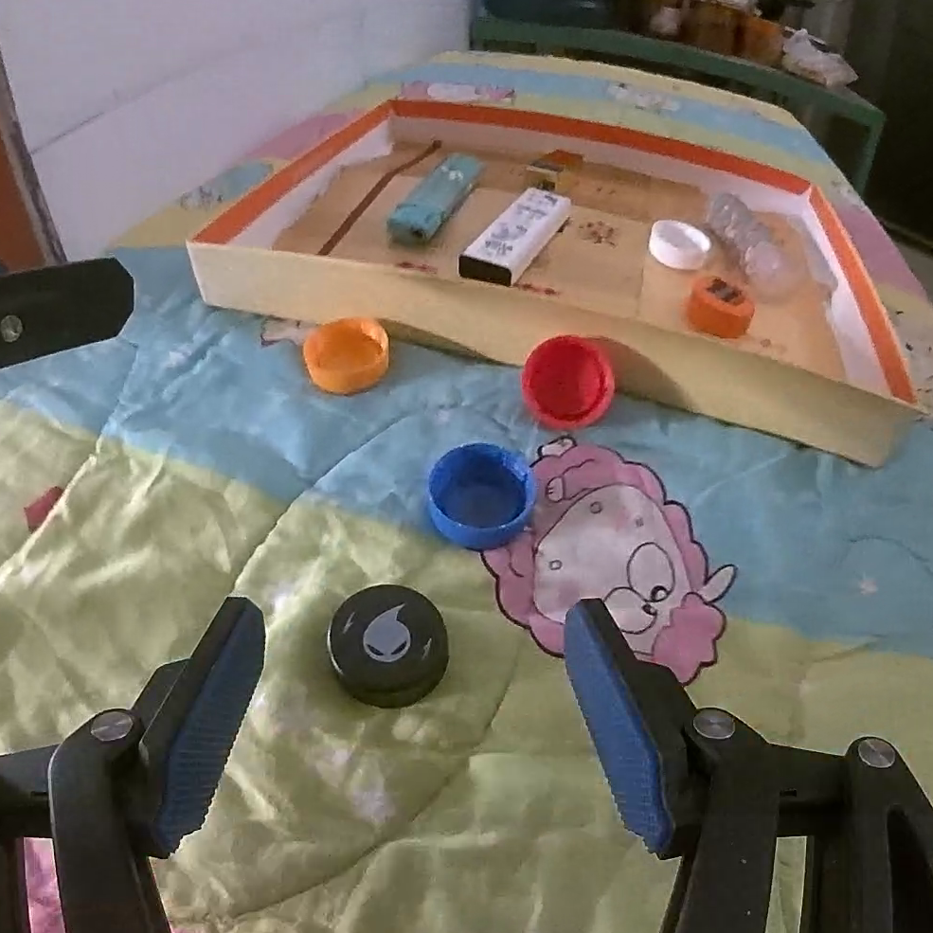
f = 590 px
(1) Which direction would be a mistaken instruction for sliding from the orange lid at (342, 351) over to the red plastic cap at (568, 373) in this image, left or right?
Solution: left
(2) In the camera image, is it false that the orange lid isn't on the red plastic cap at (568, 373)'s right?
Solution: no
